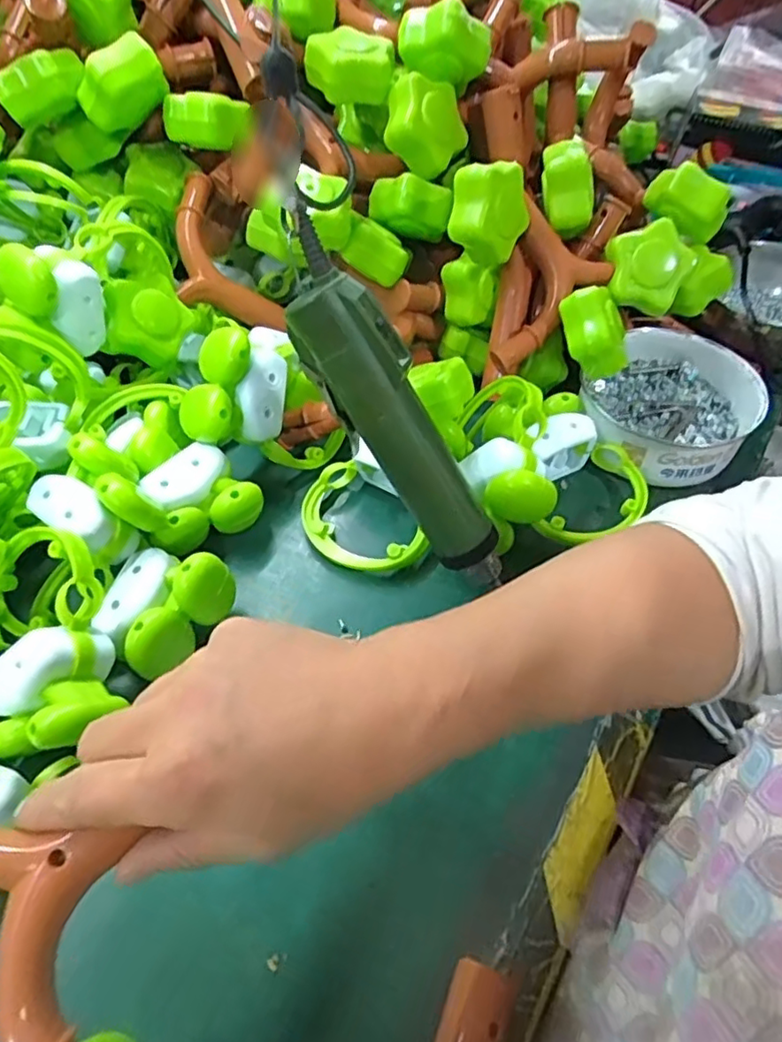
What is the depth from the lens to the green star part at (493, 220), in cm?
47.0
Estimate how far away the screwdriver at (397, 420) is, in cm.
36.7
